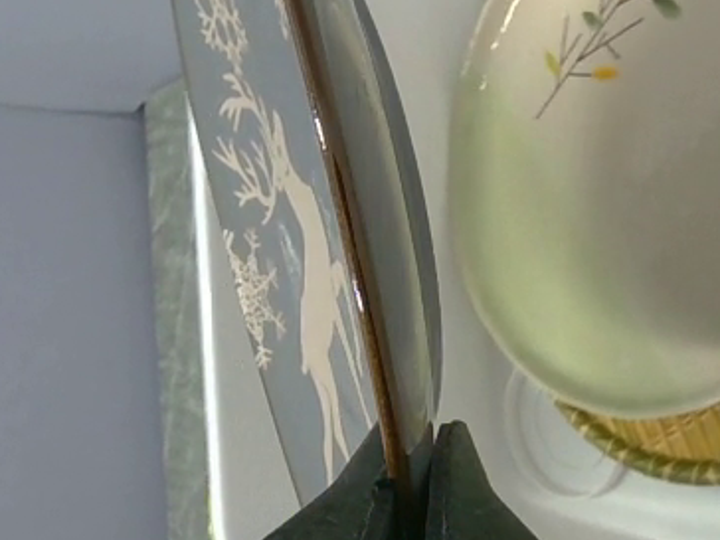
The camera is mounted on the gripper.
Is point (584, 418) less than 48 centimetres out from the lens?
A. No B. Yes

B.

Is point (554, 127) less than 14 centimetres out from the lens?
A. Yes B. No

B.

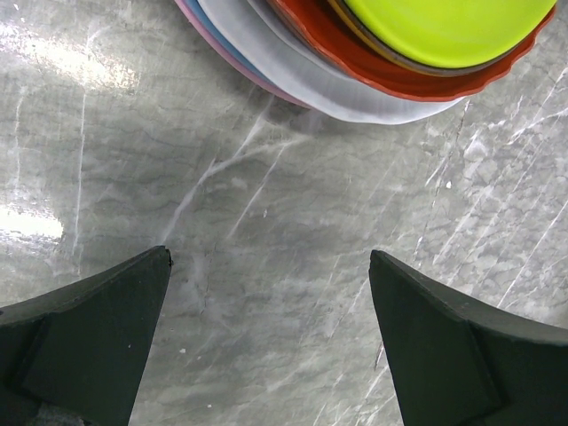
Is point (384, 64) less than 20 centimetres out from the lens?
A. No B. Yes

B.

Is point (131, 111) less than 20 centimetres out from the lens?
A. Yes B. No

A.

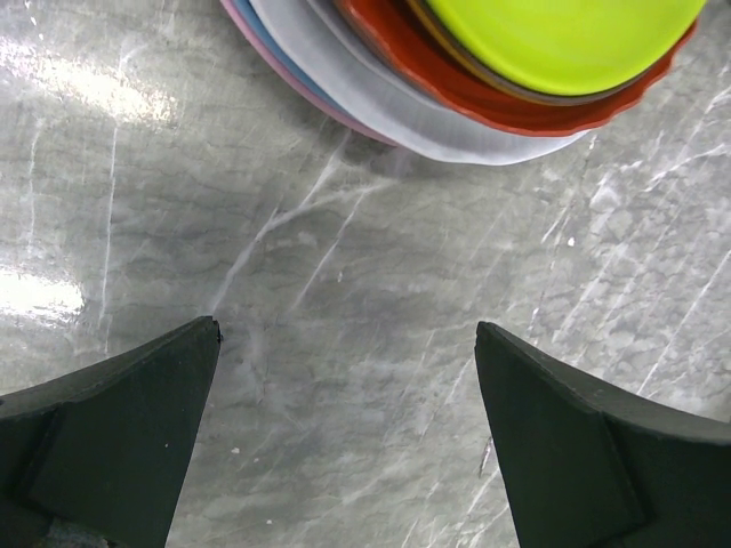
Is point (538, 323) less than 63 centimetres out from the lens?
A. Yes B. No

A.

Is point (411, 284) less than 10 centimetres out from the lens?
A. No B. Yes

A.

